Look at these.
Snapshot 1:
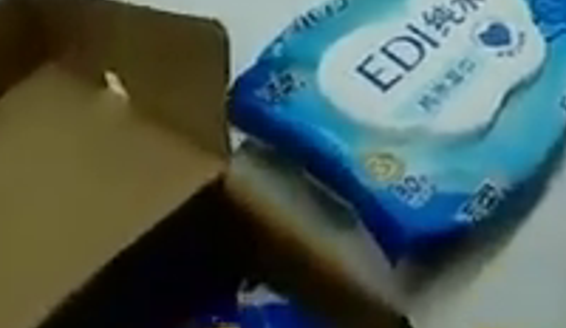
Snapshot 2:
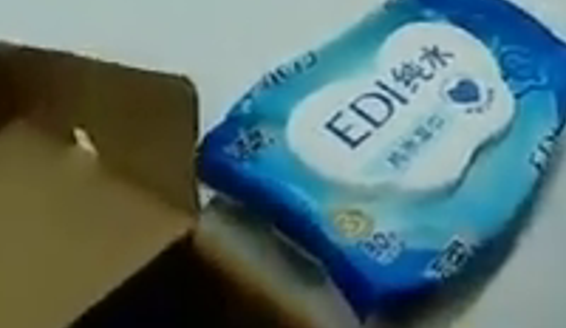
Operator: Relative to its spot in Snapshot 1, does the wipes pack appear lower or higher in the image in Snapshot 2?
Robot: lower
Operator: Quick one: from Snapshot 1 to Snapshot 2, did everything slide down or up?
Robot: down
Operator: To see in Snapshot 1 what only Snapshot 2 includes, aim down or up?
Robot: up
